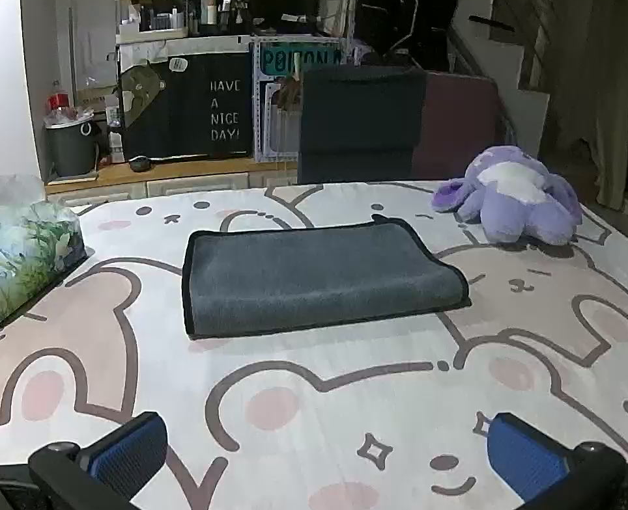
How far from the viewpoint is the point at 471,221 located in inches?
28.01

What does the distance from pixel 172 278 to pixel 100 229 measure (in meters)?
0.185

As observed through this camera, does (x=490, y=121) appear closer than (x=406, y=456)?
No

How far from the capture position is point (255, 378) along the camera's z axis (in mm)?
418

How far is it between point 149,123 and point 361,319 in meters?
1.955

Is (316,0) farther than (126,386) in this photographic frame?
Yes

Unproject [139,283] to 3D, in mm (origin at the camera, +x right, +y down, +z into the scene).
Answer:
(-202, 31, 537)

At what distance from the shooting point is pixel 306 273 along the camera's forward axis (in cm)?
54.7

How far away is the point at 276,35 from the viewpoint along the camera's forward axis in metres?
2.048

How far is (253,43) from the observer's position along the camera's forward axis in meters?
2.006

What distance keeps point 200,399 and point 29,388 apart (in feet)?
0.557

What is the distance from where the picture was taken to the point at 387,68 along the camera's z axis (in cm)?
135.8

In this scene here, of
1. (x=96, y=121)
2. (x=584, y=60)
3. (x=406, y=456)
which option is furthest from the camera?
(x=584, y=60)

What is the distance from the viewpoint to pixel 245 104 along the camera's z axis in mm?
2186

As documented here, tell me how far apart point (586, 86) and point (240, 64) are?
7.410 ft

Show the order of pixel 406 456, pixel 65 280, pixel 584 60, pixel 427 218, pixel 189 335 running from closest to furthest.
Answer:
pixel 406 456
pixel 189 335
pixel 65 280
pixel 427 218
pixel 584 60

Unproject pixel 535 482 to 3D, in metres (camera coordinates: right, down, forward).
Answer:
(0.056, 0.056, 0.103)

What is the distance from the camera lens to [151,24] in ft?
6.355

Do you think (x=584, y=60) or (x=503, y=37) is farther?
(x=584, y=60)

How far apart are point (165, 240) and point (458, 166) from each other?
6.098 ft

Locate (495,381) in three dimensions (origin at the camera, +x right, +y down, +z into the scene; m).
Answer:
(0.171, 0.117, 0.424)

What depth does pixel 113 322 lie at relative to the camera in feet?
1.558

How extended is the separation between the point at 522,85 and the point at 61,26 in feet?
7.960
